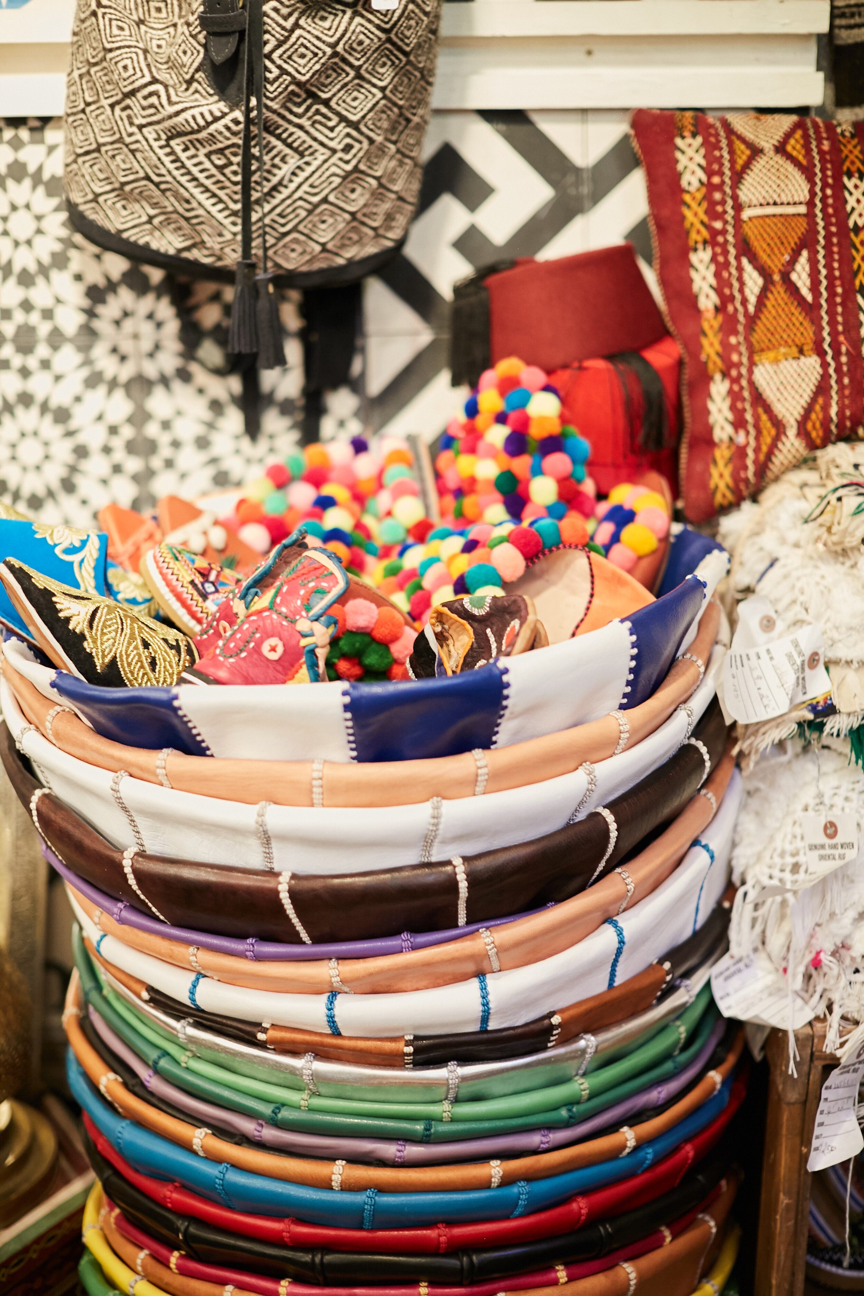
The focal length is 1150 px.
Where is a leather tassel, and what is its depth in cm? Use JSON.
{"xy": [268, 326], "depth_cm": 98.2}
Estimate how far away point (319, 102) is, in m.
0.94
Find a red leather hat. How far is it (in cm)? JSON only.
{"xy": [571, 309], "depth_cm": 106.0}
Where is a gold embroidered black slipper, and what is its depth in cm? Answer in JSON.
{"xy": [478, 632], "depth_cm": 80.7}
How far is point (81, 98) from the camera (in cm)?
96.7
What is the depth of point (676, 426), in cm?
109.6
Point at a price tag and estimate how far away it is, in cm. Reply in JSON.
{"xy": [773, 675], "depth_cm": 88.1}
